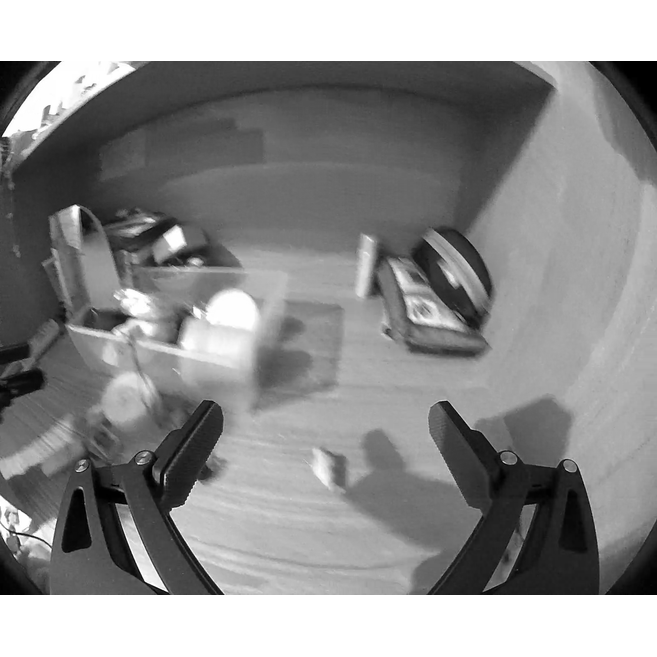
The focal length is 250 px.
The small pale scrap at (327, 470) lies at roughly 17.5cm from the camera.
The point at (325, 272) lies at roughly 42.8cm from the camera.
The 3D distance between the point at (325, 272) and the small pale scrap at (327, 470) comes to 32.9cm.
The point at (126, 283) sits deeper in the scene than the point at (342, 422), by 7.2cm.
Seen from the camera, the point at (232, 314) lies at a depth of 26.6cm.
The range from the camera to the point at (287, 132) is 28.9cm.
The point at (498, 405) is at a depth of 22.9cm.
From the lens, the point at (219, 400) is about 21.4cm away.
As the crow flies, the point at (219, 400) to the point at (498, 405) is 29.3cm.
